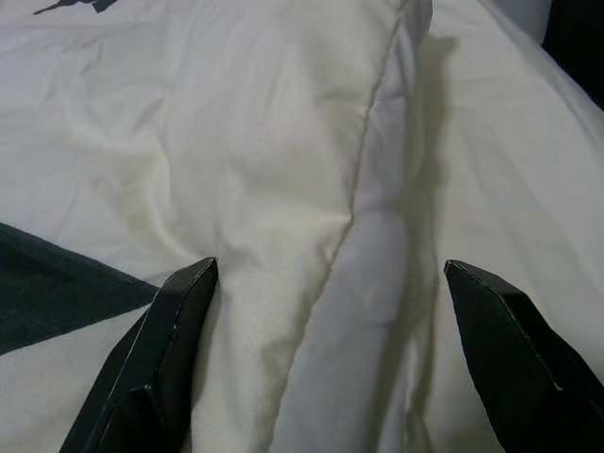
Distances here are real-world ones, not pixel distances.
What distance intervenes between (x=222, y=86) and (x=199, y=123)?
1.5cm

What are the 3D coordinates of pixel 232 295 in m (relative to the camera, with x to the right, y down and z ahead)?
(-0.016, 0.017, 0.086)

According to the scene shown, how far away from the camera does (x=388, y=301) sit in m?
0.089

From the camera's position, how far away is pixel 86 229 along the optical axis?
13.3 cm

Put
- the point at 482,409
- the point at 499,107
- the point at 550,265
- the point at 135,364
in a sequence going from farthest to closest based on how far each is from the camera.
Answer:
1. the point at 499,107
2. the point at 550,265
3. the point at 482,409
4. the point at 135,364

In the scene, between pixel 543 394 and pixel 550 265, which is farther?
pixel 550 265

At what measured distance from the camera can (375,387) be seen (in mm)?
78

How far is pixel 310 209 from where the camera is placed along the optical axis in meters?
0.091

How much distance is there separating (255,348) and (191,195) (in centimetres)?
6.6

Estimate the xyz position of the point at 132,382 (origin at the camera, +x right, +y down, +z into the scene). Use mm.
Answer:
(-29, 28, 65)

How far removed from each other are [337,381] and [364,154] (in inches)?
2.19

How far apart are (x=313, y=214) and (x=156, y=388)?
0.048 metres

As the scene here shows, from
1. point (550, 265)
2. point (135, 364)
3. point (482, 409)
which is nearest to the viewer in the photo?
point (135, 364)

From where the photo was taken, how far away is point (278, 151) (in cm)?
9.8

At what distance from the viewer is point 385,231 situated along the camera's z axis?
0.095 meters

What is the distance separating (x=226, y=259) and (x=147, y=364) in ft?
0.110

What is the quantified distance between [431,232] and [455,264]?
2.02 inches

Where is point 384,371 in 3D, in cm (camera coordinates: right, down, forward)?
(1.9, 3.5, 8.9)

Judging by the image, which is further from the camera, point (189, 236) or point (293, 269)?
point (189, 236)

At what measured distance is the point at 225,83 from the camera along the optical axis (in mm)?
120

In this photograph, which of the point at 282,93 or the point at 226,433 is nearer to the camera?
the point at 226,433

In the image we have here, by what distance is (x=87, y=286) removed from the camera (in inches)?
4.57

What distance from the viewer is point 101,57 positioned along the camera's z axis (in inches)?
7.95
